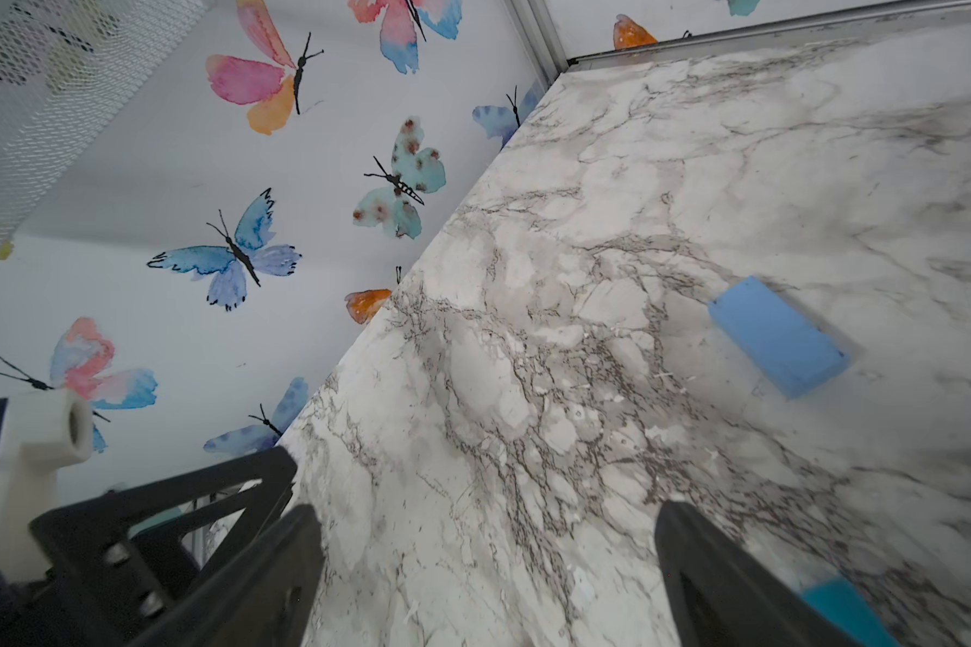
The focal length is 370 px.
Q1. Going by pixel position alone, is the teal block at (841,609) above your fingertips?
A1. No.

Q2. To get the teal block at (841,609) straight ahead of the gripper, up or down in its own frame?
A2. Go down.

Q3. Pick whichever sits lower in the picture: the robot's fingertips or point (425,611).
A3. In the picture, point (425,611) appears lower than the robot's fingertips.

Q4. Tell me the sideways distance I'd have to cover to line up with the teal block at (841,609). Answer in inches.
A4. It comes to 5.4 in to the right.

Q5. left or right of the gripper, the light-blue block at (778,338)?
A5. Right, I think.

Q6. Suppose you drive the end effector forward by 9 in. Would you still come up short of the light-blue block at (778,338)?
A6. No.

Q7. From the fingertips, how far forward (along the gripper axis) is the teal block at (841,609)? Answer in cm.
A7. It's 1.6 cm.

